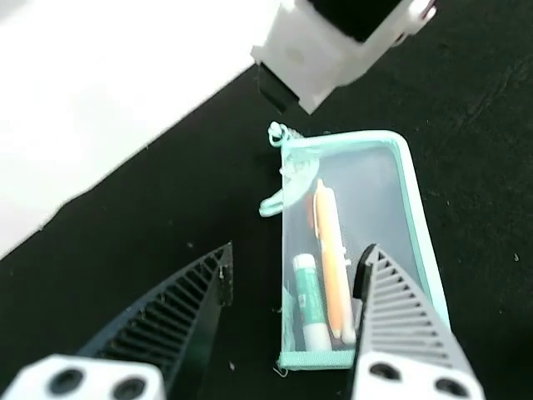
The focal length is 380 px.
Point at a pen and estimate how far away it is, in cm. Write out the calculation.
Position in the image: (329, 251)
Edges: (321, 180), (345, 343)
Apparent size = sqrt((345 - 321)^2 + (343 - 180)^2) = 165 px
Actual size ≈ 14.5 cm
Distance from the camera = focal length * actual size / apparent size = 380 * 14.5 / 165 = 33.4 cm
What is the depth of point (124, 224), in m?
0.414
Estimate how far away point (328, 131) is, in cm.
39.0
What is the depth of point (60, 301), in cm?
38.9
